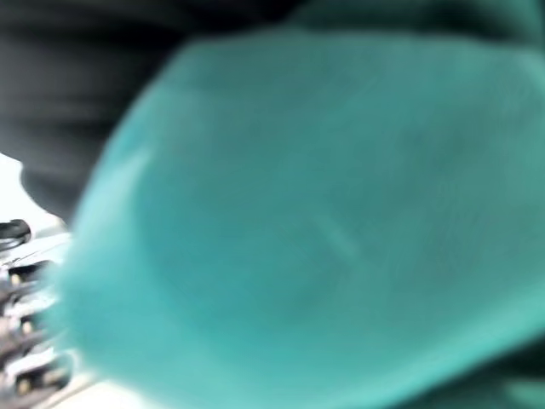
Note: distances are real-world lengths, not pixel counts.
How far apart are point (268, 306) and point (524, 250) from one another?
51 millimetres

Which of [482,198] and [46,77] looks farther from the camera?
[46,77]

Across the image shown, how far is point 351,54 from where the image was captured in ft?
0.183

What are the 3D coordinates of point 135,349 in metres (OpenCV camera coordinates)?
(-0.031, 0.033, 0.067)

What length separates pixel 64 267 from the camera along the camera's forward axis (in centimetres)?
7.0

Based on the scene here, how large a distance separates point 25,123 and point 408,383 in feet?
0.405

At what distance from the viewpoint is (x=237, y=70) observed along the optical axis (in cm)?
5.8

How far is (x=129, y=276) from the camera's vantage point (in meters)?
0.065

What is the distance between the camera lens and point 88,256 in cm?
6.8

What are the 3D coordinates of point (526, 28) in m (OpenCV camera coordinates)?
(0.056, -0.040, 0.054)

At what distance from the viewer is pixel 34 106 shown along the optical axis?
0.259 feet

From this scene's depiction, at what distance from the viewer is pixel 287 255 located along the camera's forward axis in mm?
58

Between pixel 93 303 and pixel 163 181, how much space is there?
0.037m

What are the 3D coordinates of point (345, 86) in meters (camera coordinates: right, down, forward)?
(0.018, -0.027, 0.056)

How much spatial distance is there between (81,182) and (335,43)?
71 mm

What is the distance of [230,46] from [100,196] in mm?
46

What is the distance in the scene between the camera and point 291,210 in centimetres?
5.8

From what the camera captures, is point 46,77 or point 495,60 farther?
point 46,77

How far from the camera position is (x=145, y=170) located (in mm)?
61
